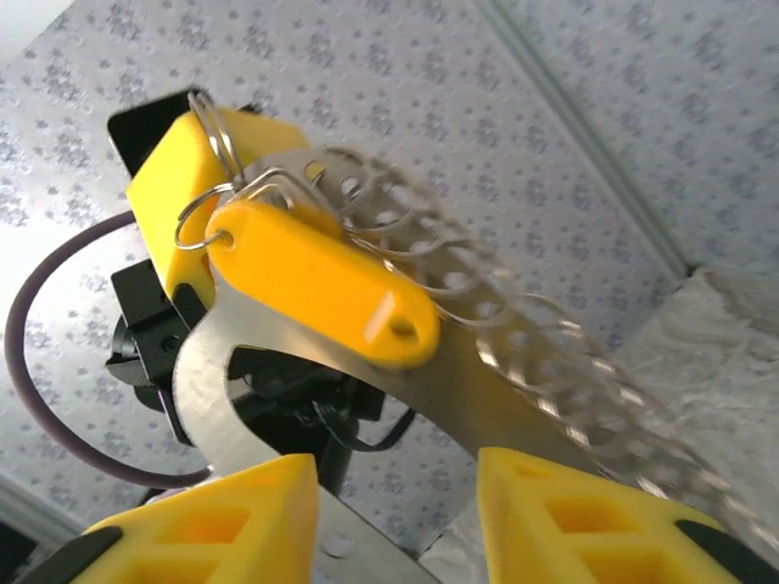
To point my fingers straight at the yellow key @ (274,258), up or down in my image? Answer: Up.
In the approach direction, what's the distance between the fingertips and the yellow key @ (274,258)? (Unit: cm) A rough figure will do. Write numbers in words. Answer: Three centimetres.
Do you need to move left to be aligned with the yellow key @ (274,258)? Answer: Yep.
